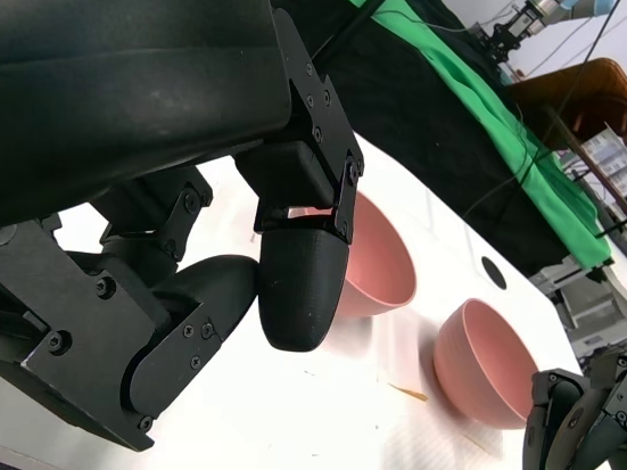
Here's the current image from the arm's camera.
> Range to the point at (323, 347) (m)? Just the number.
0.323
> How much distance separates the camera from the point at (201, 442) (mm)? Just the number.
221
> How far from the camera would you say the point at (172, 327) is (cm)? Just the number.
10.2
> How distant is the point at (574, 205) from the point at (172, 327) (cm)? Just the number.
107.8
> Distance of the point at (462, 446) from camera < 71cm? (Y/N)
Y.
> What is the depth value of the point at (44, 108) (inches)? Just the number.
2.2
